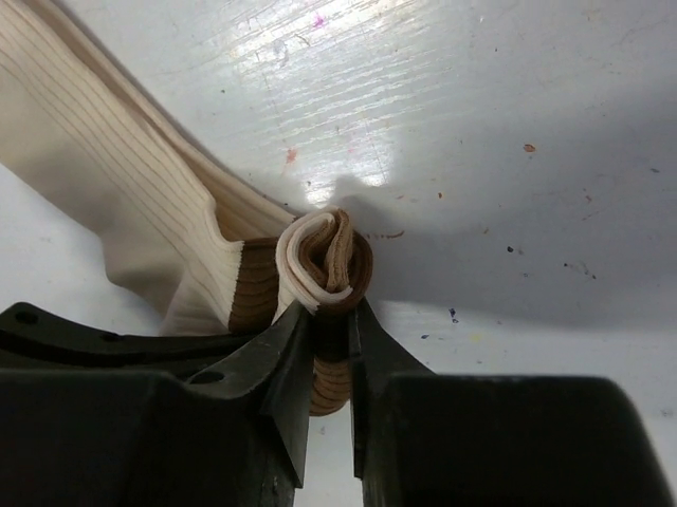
### Give me the depth of the spot at pixel 644,296.
Options: 12 centimeters | 23 centimeters
12 centimeters

### Give me the depth of the spot at pixel 462,324.
Options: 26 centimeters | 15 centimeters | 46 centimeters | 8 centimeters
15 centimeters

### Give me the depth of the spot at pixel 293,186.
Options: 29 centimeters | 14 centimeters
14 centimeters

### Give me the depth of the spot at pixel 297,136.
Options: 13 centimeters | 7 centimeters
13 centimeters

### Give me the depth of the spot at pixel 326,17.
Options: 11 centimeters | 16 centimeters | 8 centimeters
11 centimeters

### Give me the depth of the spot at pixel 4,237.
Options: 23 centimeters | 15 centimeters | 36 centimeters
23 centimeters

### How far away does the spot at pixel 233,229 sit from the point where this was shot?
Options: 3 centimeters | 15 centimeters | 7 centimeters
15 centimeters

### Can you estimate how far the spot at pixel 233,229 is from the spot at pixel 462,324?
Options: 5 centimeters | 9 centimeters | 3 centimeters | 15 centimeters
9 centimeters

